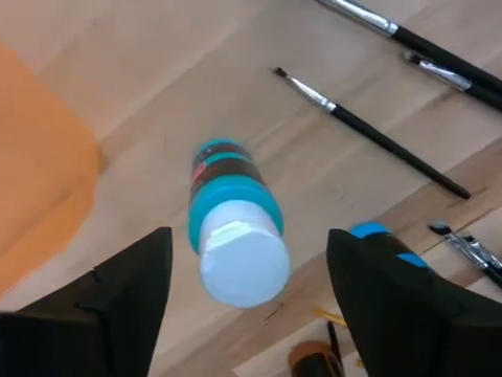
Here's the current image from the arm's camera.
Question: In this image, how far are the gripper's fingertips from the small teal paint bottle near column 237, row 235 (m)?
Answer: That's about 0.017 meters.

